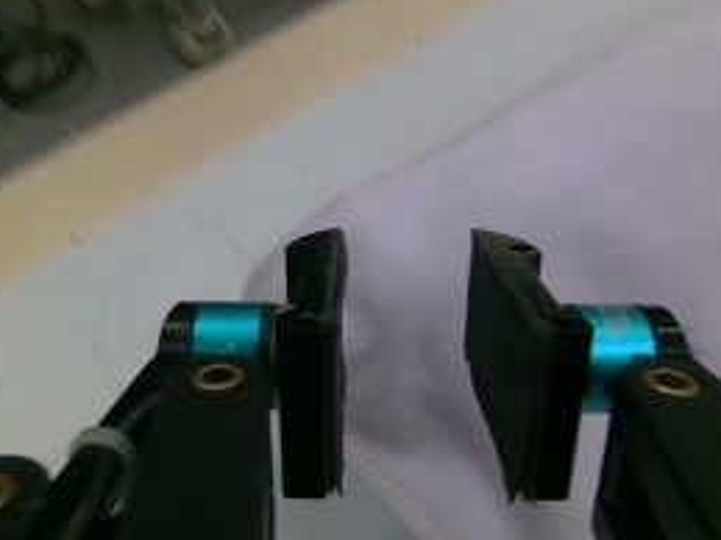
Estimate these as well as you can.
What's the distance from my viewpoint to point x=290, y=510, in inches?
8.3 inches
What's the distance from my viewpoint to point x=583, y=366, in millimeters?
76 millimeters
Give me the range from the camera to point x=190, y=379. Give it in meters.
0.069 meters
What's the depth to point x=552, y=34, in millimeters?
311 millimeters
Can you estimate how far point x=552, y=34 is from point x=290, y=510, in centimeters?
26.0 centimeters
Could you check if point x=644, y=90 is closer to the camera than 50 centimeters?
yes
